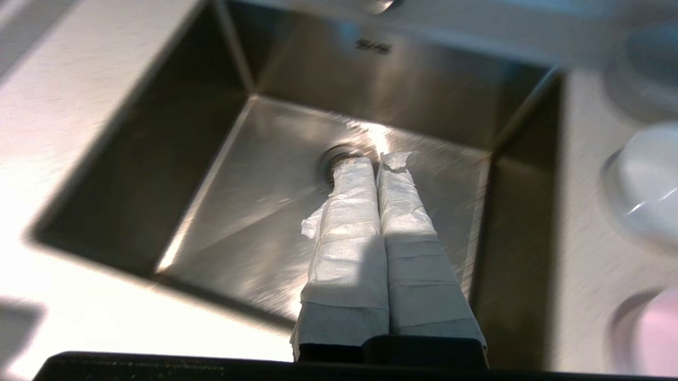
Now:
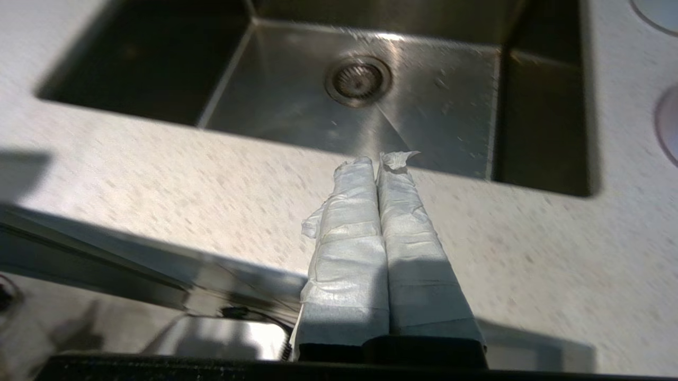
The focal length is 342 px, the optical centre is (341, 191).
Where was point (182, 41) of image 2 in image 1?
[177, 137]
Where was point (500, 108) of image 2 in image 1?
[482, 220]
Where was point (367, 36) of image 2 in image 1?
[359, 125]
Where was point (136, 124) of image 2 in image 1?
[127, 285]
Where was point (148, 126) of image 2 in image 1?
[139, 290]
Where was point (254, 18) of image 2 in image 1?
[252, 95]
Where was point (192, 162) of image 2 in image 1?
[180, 339]
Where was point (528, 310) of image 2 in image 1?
out of view
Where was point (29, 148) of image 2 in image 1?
[17, 304]
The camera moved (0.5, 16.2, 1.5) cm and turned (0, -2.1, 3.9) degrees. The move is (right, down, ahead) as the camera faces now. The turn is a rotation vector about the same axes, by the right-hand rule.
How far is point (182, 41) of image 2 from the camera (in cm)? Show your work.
In image 1: (177, 137)
Lens distortion: small
Without the rotation = (177, 137) rotated by (0, 2.1, -3.9) degrees = (189, 149)
Parallax in y = 149 − 41 = 108 px
Pixels from centre = 149 − 191 = -42 px
Depth = (focal length × move down − pixels from centre × move ahead) ÷ parallax = (342 × 16.2 − (-42) × 1.5) ÷ 108 = (5540.4 − (-63)) ÷ 108 = 5603.4 ÷ 108 = 51.9 cm
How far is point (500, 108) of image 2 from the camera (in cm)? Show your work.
In image 1: (482, 220)
Lens distortion: small
Without the rotation = (482, 220) rotated by (0, 2.1, -3.9) degrees = (499, 210)
Parallax in y = 210 − 108 = 102 px
Pixels from centre = 210 − 191 = 19 px
Depth = (focal length × move down − pixels from centre × move ahead) ÷ parallax = (342 × 16.2 − 19 × 1.5) ÷ 102 = (5540.4 − 28.5) ÷ 102 = 5511.9 ÷ 102 = 54.0 cm
